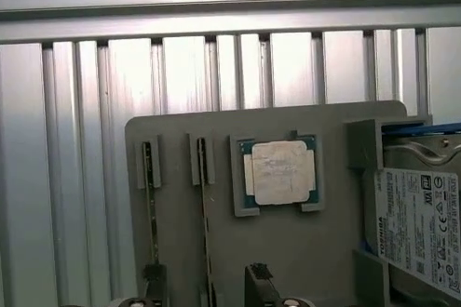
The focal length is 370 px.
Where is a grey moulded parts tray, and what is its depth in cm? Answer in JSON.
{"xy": [306, 240], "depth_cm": 26.6}
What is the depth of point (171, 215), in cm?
26.4
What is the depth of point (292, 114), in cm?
26.6
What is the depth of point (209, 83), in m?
0.271
